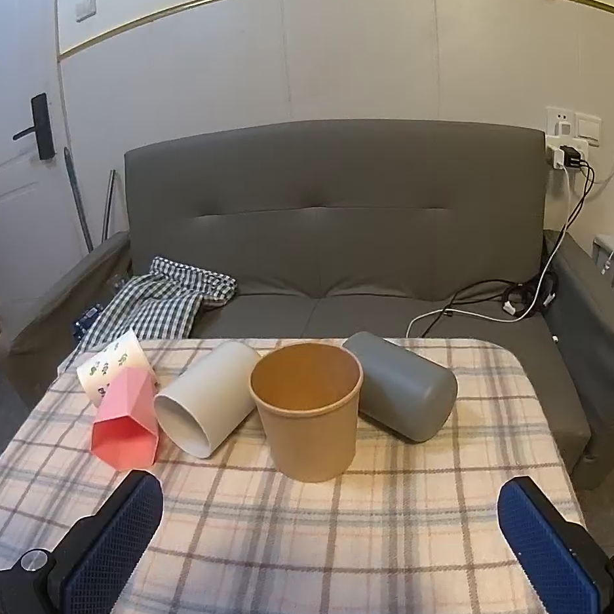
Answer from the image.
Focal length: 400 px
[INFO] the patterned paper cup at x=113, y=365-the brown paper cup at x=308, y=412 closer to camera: the brown paper cup
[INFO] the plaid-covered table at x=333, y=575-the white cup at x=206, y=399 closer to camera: the plaid-covered table
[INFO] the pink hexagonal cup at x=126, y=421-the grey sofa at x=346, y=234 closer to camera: the pink hexagonal cup
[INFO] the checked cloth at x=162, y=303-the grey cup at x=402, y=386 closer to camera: the grey cup
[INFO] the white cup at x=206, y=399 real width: 6.8 cm
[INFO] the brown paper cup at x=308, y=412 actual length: 11.5 cm
